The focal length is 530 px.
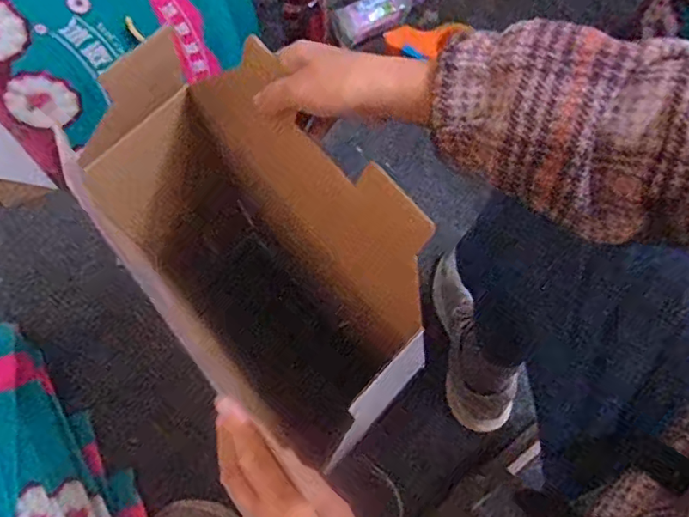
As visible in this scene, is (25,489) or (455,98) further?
(25,489)

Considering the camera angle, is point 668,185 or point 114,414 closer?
point 668,185

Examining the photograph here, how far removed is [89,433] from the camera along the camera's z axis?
0.72 meters

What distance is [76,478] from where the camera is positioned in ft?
2.25

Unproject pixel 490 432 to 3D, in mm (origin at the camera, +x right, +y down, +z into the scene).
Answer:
(195, 233, 703)

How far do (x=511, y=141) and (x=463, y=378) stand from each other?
44.4cm

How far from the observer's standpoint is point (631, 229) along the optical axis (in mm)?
337

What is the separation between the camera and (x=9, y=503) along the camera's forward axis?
0.64m

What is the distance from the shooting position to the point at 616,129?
1.012 feet

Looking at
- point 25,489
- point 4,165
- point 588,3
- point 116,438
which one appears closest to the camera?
point 25,489

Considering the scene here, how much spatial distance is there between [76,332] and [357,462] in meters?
0.45

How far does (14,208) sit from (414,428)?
0.73 meters

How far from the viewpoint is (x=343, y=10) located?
2.951 feet

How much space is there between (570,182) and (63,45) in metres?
0.69

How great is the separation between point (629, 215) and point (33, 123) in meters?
0.79

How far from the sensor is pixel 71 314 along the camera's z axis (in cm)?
79.1

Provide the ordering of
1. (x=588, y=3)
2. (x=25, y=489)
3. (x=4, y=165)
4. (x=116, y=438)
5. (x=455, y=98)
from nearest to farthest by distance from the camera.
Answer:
1. (x=455, y=98)
2. (x=25, y=489)
3. (x=116, y=438)
4. (x=4, y=165)
5. (x=588, y=3)

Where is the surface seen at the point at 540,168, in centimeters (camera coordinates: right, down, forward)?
(12.0, -5.4, 32.3)

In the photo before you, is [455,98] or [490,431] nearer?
[455,98]

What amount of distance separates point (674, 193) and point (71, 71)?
2.465 ft

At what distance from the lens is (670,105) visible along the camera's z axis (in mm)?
294

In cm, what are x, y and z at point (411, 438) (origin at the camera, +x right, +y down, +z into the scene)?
(9.2, 24.7, 71.9)

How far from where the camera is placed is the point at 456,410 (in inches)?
27.92
